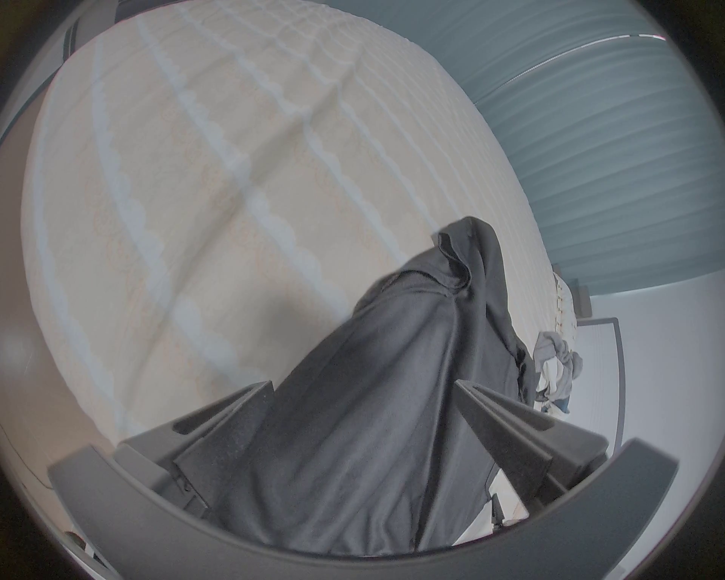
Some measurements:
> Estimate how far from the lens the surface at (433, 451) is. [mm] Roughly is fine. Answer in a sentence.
It's roughly 166 mm from the lens.
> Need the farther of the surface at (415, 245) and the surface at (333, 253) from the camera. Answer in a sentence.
The surface at (415, 245) is the more distant one.
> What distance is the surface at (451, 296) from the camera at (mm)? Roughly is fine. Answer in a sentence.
Its depth is about 204 mm.
